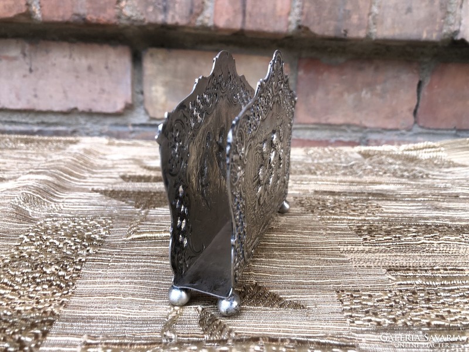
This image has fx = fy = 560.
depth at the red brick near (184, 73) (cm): 47.0
